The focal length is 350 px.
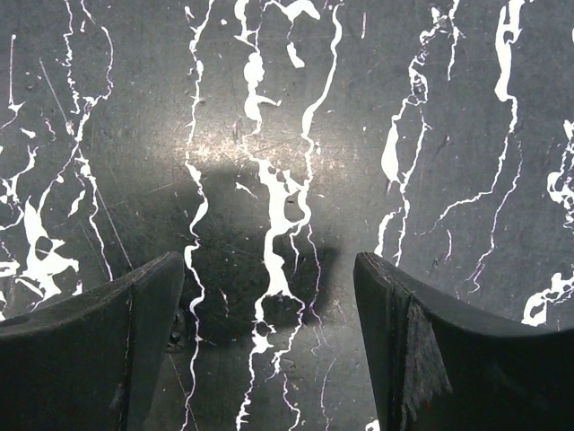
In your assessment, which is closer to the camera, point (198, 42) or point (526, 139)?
point (198, 42)

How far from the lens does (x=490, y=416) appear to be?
60mm

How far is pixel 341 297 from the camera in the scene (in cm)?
17.3

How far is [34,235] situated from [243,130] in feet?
0.317

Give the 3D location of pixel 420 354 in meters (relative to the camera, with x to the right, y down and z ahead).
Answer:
(0.031, 0.031, 0.081)

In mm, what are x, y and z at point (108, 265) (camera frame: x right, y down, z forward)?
(-76, 20, 150)

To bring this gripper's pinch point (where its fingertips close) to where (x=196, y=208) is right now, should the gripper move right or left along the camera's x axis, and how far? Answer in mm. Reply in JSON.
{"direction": "left", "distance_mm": 32}

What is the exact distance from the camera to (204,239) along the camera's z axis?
15.7 centimetres

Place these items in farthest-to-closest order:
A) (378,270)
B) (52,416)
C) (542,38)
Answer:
(542,38)
(378,270)
(52,416)

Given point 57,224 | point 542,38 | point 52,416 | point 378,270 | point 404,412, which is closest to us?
point 52,416

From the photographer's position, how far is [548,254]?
0.642ft

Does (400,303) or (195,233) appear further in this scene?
(195,233)

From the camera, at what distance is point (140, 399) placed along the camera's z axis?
10.1 cm

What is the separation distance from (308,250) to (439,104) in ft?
0.318

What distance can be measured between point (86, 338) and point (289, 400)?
126 millimetres

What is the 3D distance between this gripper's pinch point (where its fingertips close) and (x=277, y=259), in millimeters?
16

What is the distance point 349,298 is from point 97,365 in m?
0.121

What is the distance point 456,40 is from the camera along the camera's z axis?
0.172m

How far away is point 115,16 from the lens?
0.141 m

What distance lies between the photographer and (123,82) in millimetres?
144

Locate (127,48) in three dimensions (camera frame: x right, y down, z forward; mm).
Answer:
(-66, -70, 143)

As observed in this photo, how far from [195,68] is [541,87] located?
0.177 meters

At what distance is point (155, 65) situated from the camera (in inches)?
5.74

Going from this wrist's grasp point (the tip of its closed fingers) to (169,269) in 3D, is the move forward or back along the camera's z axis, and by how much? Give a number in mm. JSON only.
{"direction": "back", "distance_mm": 22}

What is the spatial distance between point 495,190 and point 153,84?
0.573ft

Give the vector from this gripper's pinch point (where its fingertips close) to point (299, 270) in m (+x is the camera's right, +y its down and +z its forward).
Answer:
(0.013, 0.008, 0.018)

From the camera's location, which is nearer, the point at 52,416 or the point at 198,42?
the point at 52,416
